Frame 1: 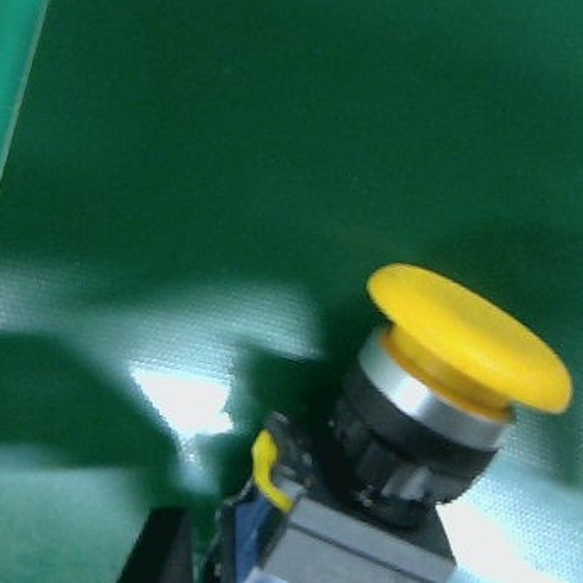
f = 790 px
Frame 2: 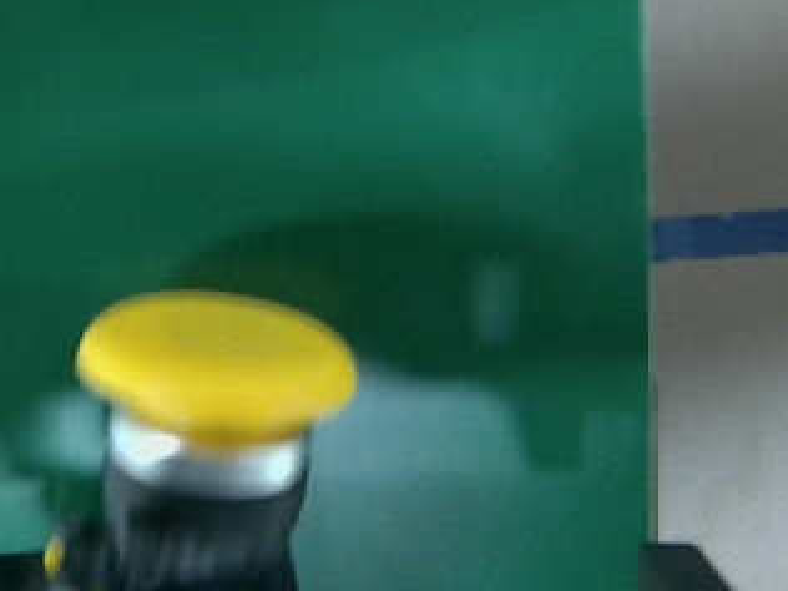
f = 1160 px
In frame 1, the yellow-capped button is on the right.
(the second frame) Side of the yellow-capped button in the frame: left.
